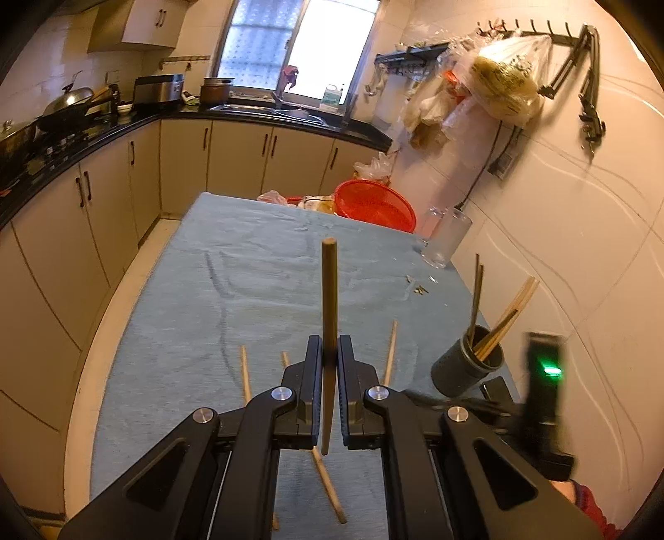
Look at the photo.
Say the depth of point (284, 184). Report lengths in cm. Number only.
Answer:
151.1
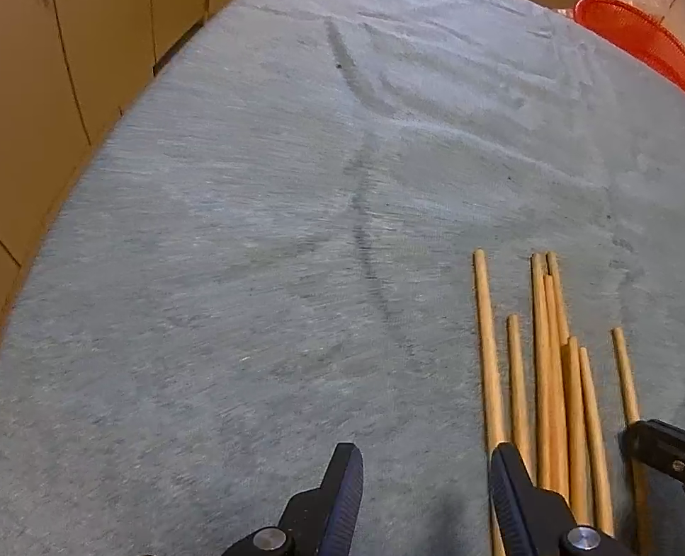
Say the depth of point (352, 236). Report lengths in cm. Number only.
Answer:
20.3
